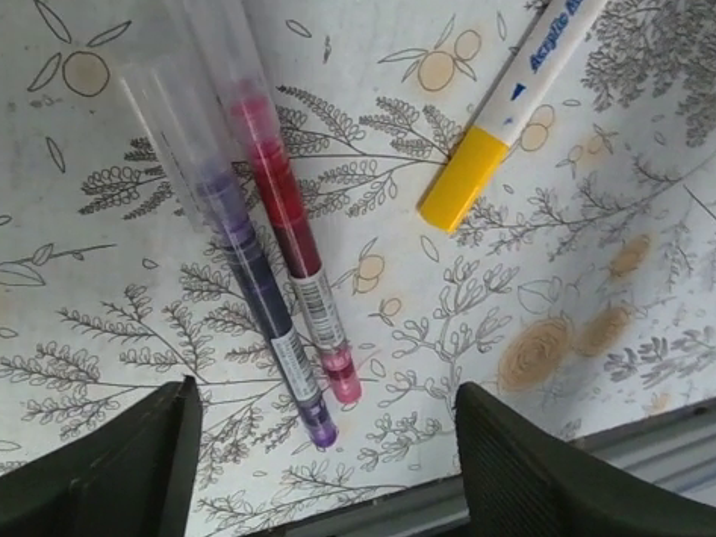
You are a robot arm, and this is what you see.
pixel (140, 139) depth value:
6 inches
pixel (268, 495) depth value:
9 inches
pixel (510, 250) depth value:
9 inches
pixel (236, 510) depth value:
9 inches
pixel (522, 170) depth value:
8 inches
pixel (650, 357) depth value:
13 inches
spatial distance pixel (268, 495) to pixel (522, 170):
6 inches
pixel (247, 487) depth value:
9 inches
